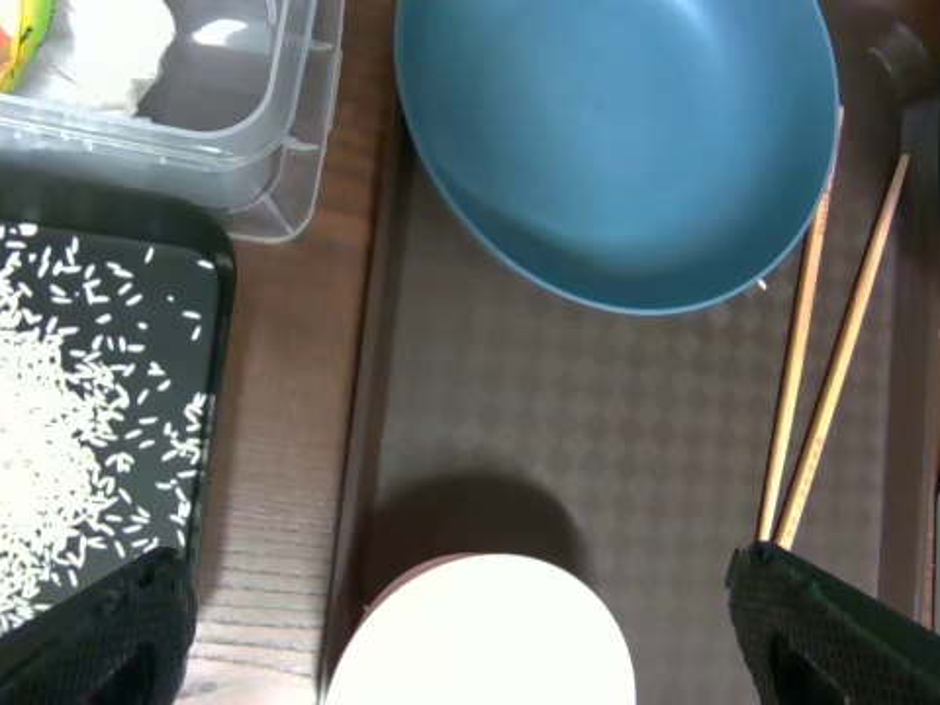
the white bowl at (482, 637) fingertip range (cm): 15.9
